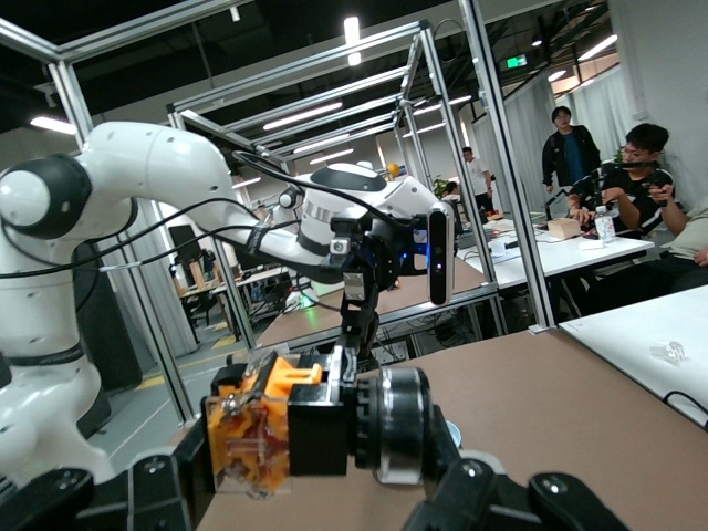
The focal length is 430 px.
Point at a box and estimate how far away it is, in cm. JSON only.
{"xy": [564, 227], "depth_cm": 251.3}
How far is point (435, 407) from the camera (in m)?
0.146
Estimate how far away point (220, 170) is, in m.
0.545
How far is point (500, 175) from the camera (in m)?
1.242
